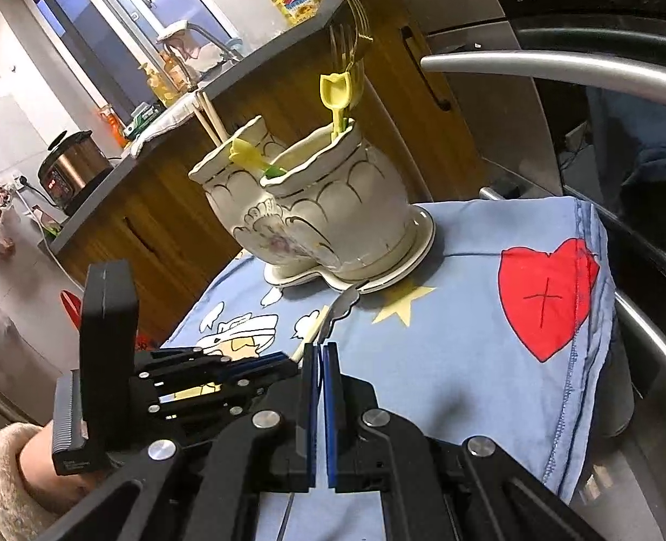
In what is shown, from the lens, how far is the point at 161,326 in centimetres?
113.2

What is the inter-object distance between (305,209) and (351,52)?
0.367 feet

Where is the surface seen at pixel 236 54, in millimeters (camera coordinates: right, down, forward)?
(-360, -834, 1045)

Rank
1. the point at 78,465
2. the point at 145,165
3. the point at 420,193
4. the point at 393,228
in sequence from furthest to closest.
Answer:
the point at 420,193, the point at 145,165, the point at 393,228, the point at 78,465

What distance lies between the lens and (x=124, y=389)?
0.133m

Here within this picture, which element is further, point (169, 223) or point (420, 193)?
point (420, 193)

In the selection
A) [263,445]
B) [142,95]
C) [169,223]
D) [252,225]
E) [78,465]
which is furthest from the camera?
[142,95]

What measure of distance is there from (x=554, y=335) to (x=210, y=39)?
4.517 feet

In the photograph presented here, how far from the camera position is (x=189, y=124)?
0.805 m

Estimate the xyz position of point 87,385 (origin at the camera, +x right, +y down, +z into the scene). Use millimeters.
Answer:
(-117, 55, 120)

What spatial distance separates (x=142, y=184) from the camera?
2.830 feet

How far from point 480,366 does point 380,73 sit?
28.61 inches

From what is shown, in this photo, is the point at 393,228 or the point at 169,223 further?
the point at 169,223

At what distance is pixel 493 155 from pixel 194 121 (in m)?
0.765

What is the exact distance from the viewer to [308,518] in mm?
147

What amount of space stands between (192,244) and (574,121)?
3.362ft

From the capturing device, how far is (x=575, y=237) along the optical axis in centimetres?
18.4

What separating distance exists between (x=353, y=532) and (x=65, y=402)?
179mm

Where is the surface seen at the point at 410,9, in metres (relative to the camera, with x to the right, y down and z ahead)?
(0.112, -0.359, 0.344)

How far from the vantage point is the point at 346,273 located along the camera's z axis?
9.75 inches

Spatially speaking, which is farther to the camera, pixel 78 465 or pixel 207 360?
pixel 207 360

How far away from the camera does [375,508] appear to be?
0.445 feet

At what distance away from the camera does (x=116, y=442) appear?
13.1 centimetres
